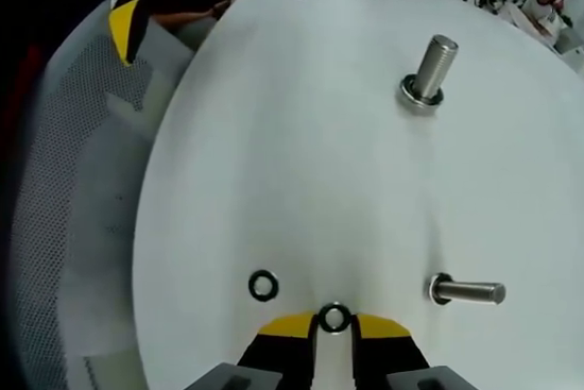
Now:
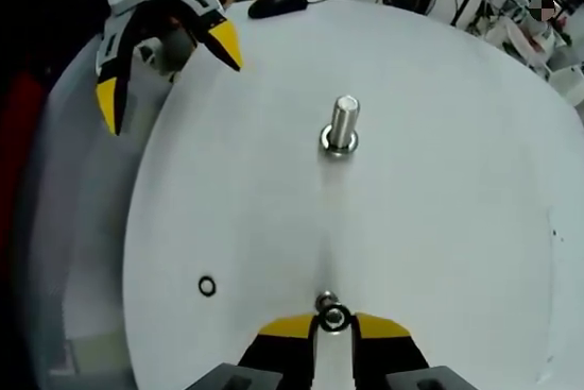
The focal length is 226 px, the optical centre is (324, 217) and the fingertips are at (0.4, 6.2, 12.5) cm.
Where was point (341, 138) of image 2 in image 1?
[428, 86]
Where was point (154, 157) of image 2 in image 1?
[172, 131]
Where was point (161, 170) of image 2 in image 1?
[183, 140]
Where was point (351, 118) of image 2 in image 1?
[447, 60]
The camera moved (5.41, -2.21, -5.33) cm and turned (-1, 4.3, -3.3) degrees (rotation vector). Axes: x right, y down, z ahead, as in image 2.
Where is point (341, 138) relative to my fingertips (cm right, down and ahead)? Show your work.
In image 1: (428, 86)
Lens distortion: too large to triangulate
Depth: about 18.2 cm
Right of the camera: about 1.4 cm
Down from the camera: about -6.6 cm
Offset = (right, down, depth) - fingertips = (1.4, -6.6, 18.2) - (0.4, 6.2, 12.5) = (1.0, -12.8, 5.7) cm
Between the fingers? no
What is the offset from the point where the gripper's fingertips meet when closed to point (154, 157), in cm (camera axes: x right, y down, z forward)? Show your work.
In image 1: (172, 131)
Lens distortion: too large to triangulate
Depth: about 20.2 cm
Right of the camera: about -19.8 cm
Down from the camera: about -6.9 cm
Offset = (right, down, depth) - fingertips = (-19.8, -6.9, 20.2) - (0.4, 6.2, 12.5) = (-20.2, -13.1, 7.7) cm
Between the fingers? no
